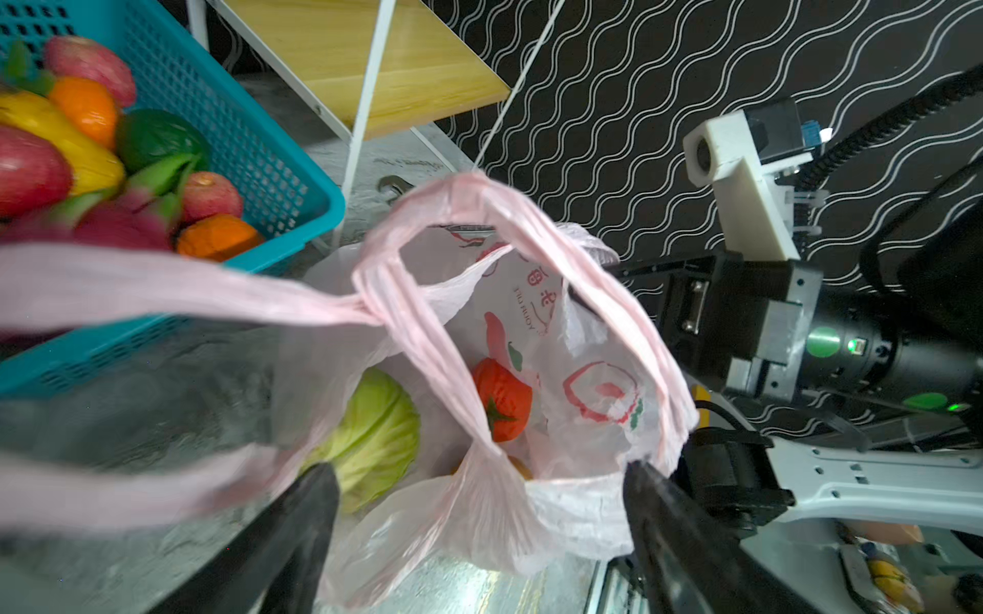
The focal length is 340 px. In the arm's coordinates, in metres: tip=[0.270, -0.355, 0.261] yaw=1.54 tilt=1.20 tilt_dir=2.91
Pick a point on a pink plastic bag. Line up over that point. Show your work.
Pink plastic bag: pixel (503, 521)
Spot straight below the gripper: (359, 540)
Gap right in the image ≈ 0.060 m
Gap up in the image ≈ 0.005 m
Image right, in the arm's axes = (cos(yaw), sin(yaw)) = (cos(1.54), sin(1.54)) = (0.031, 1.000)
Image up, in the arm's axes = (-sin(yaw), cos(yaw)) = (-1.000, 0.031)
Move = gap right × image right + gap up × image up = 0.060 × (0.031, 1.000) + 0.005 × (-1.000, 0.031) = (-0.003, 0.060) m
Goal = tip + move = (0.270, -0.355) + (-0.003, 0.060) = (0.267, -0.295) m
Length of the move = √((-0.003)² + 0.060²) = 0.060 m
Already lined up (within 0.02 m)? 0.060 ≥ 0.02, so no
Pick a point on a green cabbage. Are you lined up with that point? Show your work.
Green cabbage: pixel (370, 448)
Spot straight below the gripper: (359, 540)
Gap right in the image ≈ 0.002 m
Gap up in the image ≈ 0.055 m
Image right, in the arm's axes = (cos(yaw), sin(yaw)) = (cos(1.54), sin(1.54)) = (0.031, 1.000)
Image up, in the arm's axes = (-sin(yaw), cos(yaw)) = (-1.000, 0.031)
Move = gap right × image right + gap up × image up = 0.002 × (0.031, 1.000) + 0.055 × (-1.000, 0.031) = (-0.055, 0.004) m
Goal = tip + move = (0.270, -0.355) + (-0.055, 0.004) = (0.215, -0.351) m
Length of the move = √((-0.055)² + 0.004²) = 0.055 m
Lined up (within 0.02 m)? 0.055 ≥ 0.02, so no
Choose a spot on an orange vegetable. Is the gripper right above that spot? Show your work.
Orange vegetable: pixel (216, 237)
Spot straight below the gripper: (359, 540)
Gap right in the image ≈ -0.150 m
Gap up in the image ≈ 0.187 m
Image right, in the arm's axes = (cos(yaw), sin(yaw)) = (cos(1.54), sin(1.54)) = (0.031, 1.000)
Image up, in the arm's axes = (-sin(yaw), cos(yaw)) = (-1.000, 0.031)
Move = gap right × image right + gap up × image up = -0.150 × (0.031, 1.000) + 0.187 × (-1.000, 0.031) = (-0.192, -0.144) m
Goal = tip + move = (0.270, -0.355) + (-0.192, -0.144) = (0.078, -0.499) m
Length of the move = √((-0.192)² + (-0.144)²) = 0.240 m
Lined up (within 0.02 m)? 0.240 ≥ 0.02, so no
